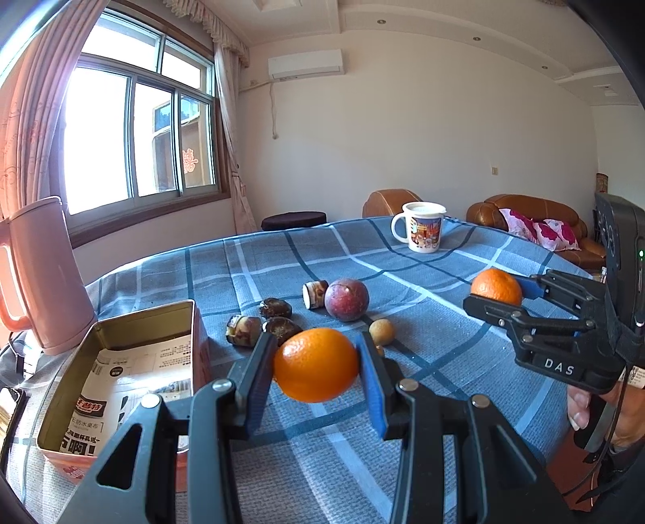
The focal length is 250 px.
**need distance the open pink tin box seen at <121, 379> to the spot at <431, 302>**
0.385 m

**Can you tell how far the open pink tin box seen at <121, 379> is from the camera?**
0.184 m

**depth of the spot at <316, 384>**
0.095 m

**Give me the depth of the spot at <215, 462>.**
0.044 m

**depth of the spot at <253, 277>**
0.403 m

**Is the camera closer to the spot at <465, 290> than to the spot at <285, 131>?**
Yep

